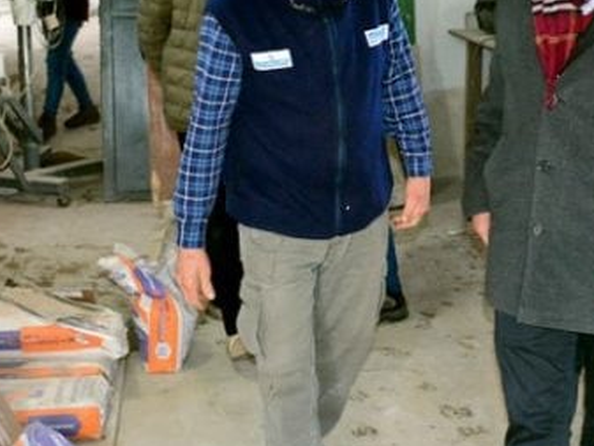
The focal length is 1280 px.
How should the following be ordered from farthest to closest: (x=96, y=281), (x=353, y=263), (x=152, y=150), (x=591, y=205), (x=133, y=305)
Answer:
(x=152, y=150), (x=96, y=281), (x=133, y=305), (x=353, y=263), (x=591, y=205)

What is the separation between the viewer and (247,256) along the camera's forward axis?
8.61 ft

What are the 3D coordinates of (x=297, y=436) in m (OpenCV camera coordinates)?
(0.00, 0.44, 2.63)

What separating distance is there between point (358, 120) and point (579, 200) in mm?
540

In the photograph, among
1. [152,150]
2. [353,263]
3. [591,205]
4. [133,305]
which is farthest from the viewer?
[152,150]

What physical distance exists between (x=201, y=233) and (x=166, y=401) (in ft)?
3.72

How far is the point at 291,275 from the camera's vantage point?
2.57m

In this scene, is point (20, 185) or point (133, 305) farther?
point (20, 185)

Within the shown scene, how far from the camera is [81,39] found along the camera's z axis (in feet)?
38.2

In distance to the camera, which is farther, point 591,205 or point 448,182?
point 448,182

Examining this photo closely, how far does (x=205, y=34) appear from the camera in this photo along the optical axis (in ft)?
8.36

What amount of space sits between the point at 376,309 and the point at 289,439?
13.4 inches

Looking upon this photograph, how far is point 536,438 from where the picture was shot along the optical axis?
2425mm

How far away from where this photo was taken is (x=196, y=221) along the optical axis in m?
2.63

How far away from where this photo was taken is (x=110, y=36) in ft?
18.8

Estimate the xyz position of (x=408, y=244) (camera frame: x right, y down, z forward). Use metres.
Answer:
(0.45, 0.08, 5.13)

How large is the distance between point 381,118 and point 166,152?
9.70ft

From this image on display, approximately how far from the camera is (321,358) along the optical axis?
275 cm

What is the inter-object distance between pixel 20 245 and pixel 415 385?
216 cm

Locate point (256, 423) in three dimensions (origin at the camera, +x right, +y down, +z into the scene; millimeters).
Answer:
(-110, 548, 3494)

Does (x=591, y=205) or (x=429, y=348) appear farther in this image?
(x=429, y=348)

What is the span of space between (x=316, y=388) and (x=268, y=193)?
1.39ft

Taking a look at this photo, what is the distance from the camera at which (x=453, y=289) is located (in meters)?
4.59
